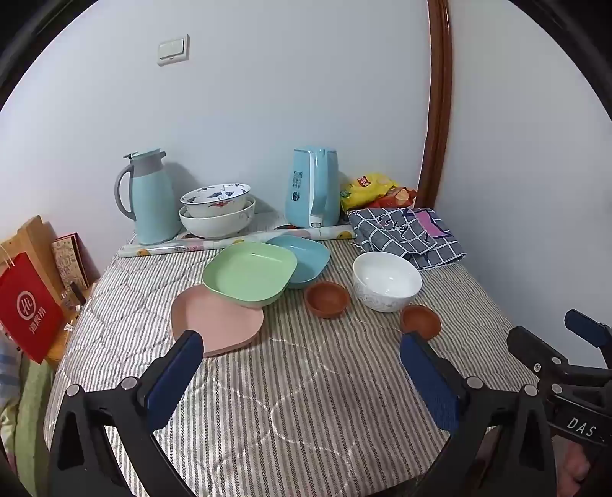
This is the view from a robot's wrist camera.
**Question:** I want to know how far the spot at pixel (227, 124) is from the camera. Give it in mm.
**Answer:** 527

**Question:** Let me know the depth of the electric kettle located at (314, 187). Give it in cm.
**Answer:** 47.9

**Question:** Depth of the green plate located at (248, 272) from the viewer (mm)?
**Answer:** 400

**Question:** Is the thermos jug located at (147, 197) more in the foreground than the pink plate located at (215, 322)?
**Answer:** Nope

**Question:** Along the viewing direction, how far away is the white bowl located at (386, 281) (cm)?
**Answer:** 41.6

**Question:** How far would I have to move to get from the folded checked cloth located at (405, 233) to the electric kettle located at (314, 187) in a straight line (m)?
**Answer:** 0.245

